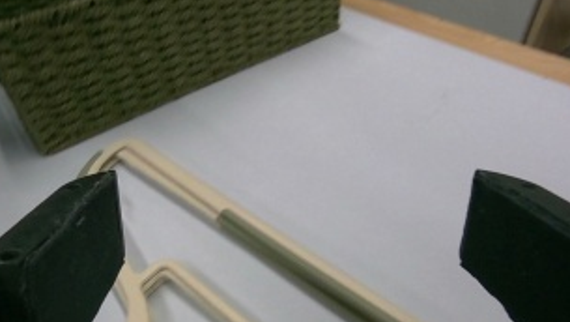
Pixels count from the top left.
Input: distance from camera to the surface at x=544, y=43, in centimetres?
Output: 146.7 centimetres.
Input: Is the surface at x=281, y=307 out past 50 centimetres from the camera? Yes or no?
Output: No.
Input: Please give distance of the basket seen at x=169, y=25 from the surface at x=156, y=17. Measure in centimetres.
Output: 1.5 centimetres.
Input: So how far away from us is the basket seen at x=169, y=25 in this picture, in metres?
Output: 0.365 metres.
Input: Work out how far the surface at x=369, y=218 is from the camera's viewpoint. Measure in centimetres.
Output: 29.3 centimetres.
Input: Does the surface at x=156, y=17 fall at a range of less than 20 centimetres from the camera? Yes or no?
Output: No.
